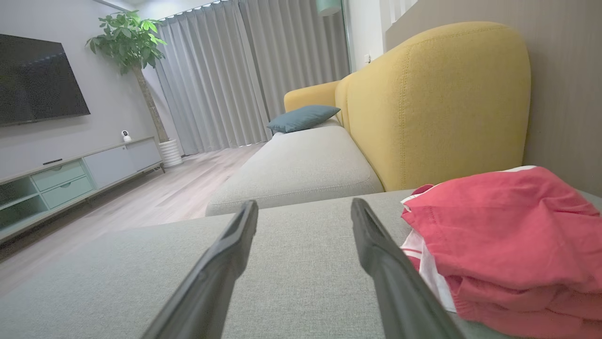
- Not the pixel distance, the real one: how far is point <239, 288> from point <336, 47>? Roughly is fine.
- 12 feet
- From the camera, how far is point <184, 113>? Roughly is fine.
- 13 feet
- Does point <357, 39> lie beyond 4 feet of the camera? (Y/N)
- Y
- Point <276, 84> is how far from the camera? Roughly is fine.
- 12 feet
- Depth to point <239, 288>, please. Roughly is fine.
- 1 foot
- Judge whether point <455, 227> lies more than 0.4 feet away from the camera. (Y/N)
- Y
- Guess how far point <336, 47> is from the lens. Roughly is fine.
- 11 feet
